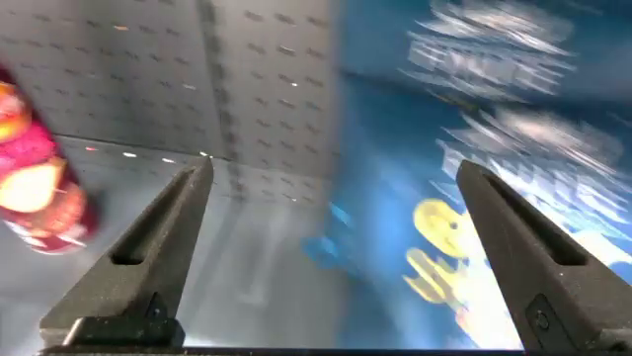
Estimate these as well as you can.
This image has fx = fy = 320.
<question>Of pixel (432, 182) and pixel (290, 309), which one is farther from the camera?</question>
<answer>pixel (290, 309)</answer>
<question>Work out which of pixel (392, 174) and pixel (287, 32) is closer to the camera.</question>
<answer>pixel (392, 174)</answer>
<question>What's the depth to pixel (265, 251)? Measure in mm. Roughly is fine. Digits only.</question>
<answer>365</answer>
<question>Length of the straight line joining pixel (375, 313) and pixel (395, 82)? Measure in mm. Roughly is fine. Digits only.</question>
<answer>144</answer>
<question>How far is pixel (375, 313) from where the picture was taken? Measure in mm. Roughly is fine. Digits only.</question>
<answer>185</answer>
